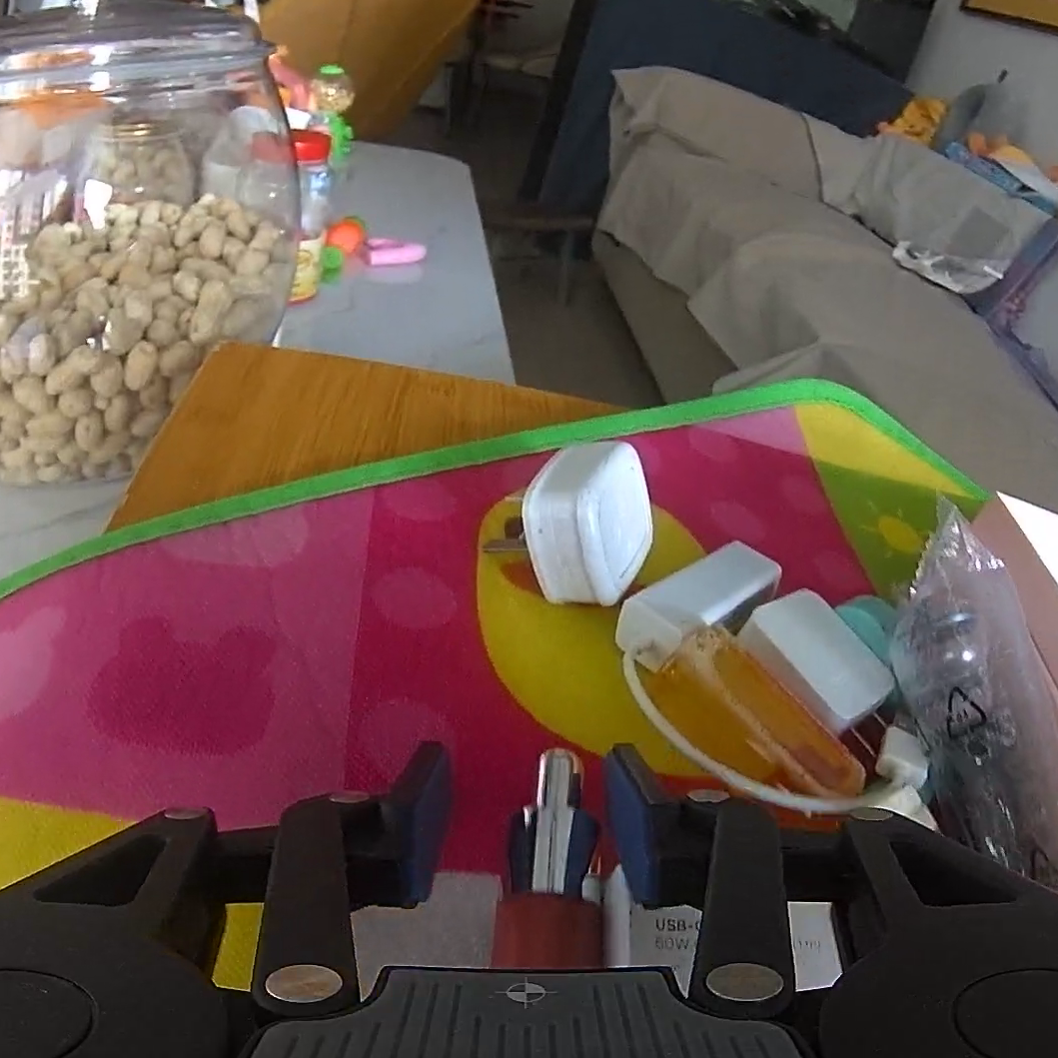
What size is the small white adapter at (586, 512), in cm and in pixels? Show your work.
Physical span ≈ 4.6 cm
Endpoints: (580, 445), (594, 603)
Span in the image = √((594 − 580)² + (603 − 445)²) = 159 px
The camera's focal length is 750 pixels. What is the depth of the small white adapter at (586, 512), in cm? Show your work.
Depth = focal length × physical span / span in the image = 750 × 4.6 / 159 = 21.7 cm
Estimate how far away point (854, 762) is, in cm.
17.1
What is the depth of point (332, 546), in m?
0.211
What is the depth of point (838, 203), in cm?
164.3
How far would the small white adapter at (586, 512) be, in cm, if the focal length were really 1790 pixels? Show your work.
Depth = focal length × physical span / span in the image = 1790 × 4.6 / 159 = 51.8 cm
